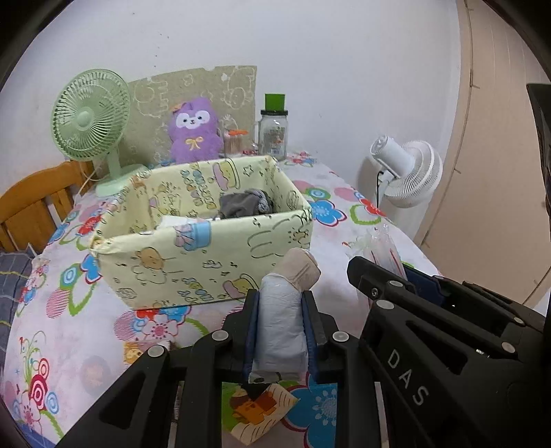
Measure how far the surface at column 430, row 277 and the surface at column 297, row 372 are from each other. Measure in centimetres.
~9.1 cm
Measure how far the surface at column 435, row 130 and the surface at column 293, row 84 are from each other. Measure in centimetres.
~81.9 cm
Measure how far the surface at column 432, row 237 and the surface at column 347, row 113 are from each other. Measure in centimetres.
~92.6 cm
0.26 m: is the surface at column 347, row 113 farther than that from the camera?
yes
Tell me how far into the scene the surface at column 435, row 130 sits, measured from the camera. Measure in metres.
~0.768 m
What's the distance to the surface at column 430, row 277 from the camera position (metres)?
~0.099 m
